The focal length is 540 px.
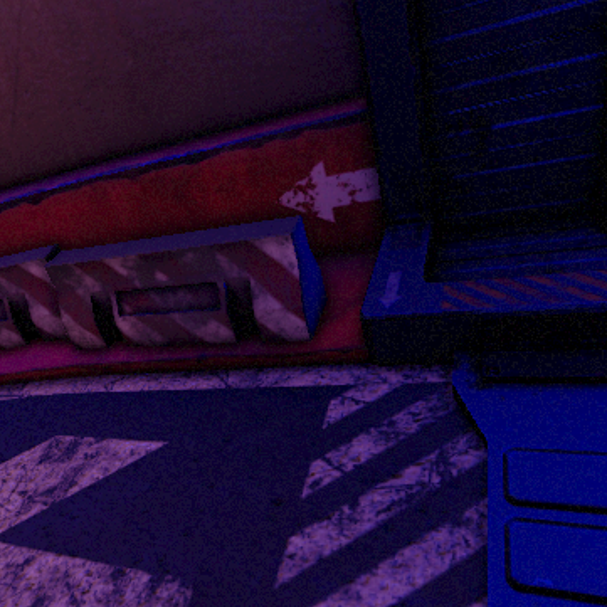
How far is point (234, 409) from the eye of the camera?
406 centimetres

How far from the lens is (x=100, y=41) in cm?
544

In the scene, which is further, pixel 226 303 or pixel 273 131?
pixel 273 131

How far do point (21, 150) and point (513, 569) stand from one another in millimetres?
6380

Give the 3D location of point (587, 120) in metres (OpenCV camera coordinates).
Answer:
(2.06, -1.33, 4.58)

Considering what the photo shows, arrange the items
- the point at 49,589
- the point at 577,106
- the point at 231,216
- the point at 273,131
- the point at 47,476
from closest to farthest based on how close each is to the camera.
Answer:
the point at 49,589 → the point at 47,476 → the point at 577,106 → the point at 273,131 → the point at 231,216

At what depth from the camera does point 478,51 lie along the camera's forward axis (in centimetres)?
448

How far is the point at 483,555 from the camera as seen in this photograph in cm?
273

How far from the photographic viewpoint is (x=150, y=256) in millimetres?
4466

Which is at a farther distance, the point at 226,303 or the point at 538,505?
the point at 226,303

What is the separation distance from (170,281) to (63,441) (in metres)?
1.63

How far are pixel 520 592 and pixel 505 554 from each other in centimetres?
19

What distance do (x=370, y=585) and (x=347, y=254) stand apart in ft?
11.2

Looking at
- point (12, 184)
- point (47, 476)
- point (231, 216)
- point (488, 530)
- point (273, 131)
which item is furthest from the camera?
point (12, 184)

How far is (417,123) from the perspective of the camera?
463 cm

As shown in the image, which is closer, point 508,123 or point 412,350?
point 412,350

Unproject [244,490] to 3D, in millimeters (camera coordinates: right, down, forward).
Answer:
(-389, 1208, 3351)

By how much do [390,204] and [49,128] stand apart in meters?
3.93

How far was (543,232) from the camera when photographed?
16.0 feet

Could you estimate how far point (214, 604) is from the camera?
8.88ft

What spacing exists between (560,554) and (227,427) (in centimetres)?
218

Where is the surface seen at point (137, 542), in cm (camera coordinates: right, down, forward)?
(-105, 151, 314)

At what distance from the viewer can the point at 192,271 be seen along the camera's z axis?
4.45m
